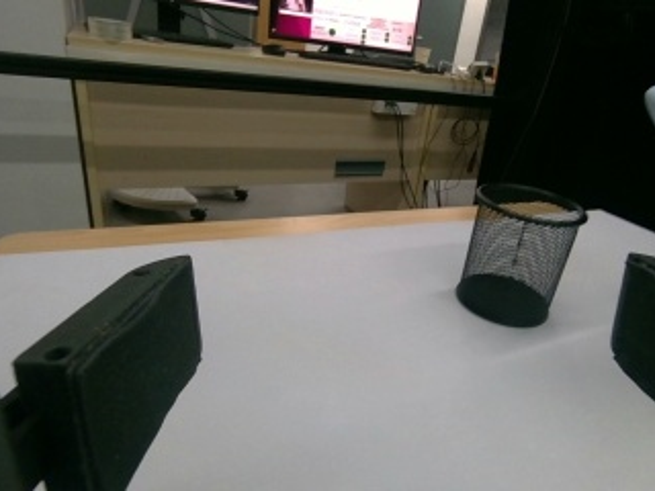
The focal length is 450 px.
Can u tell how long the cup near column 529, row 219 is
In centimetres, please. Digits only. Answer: 12.5
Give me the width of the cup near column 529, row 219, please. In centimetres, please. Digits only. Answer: 7.3
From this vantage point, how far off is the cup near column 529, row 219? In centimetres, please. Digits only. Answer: 33.1
